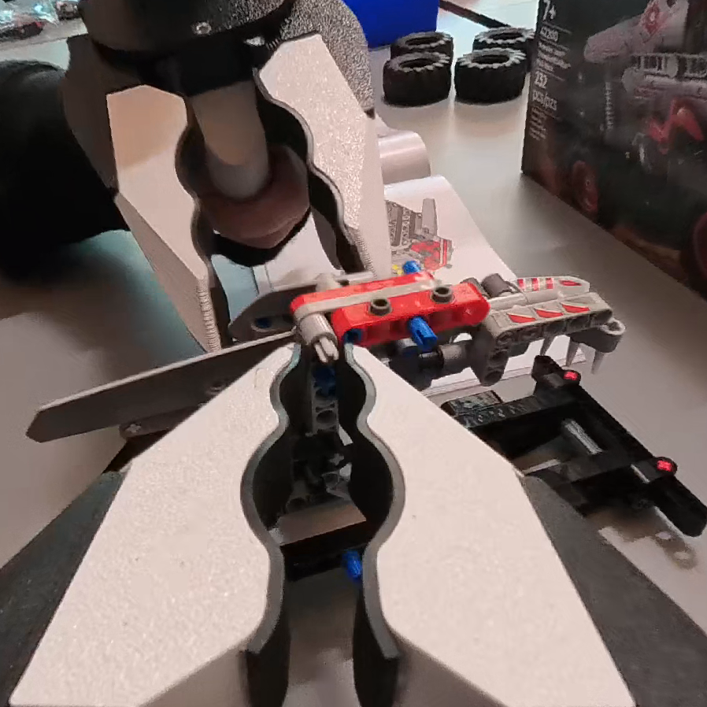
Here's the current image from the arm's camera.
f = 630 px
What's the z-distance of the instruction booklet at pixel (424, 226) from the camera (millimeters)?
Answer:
I'd estimate 367 millimeters.
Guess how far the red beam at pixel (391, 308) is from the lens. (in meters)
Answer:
The camera is 0.157 meters from the red beam at pixel (391, 308).
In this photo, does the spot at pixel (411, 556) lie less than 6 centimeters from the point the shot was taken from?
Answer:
No
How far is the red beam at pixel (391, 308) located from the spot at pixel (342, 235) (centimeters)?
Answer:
Roughly 3.3 centimeters in a straight line.
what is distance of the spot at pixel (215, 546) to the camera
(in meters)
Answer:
Maybe 0.079 meters.
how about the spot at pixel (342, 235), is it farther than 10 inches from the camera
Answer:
No
